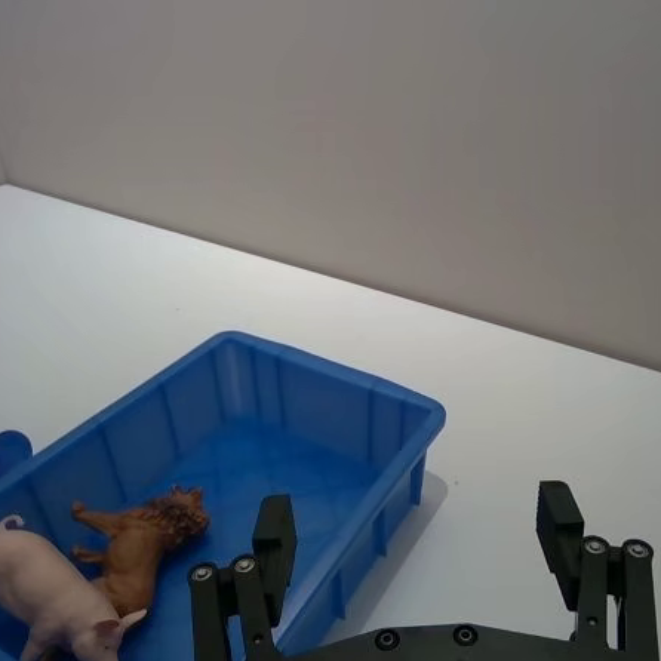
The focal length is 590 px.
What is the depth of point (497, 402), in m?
0.477
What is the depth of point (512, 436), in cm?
44.5
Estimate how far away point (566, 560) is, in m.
0.152
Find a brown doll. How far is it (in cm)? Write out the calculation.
Location: (137, 541)
Edge pixels: (135, 507), (151, 603)
Size in the image = √((151 - 135)² + (603 - 507)²) = 97 px
Actual size ≈ 5.4 cm
Distance = focal length · actual size / size in the image = 590 · 5.4 / 97 = 32.8 cm
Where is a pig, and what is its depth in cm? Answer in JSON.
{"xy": [39, 592], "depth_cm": 26.3}
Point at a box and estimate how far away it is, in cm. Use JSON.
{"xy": [374, 397], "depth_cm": 37.6}
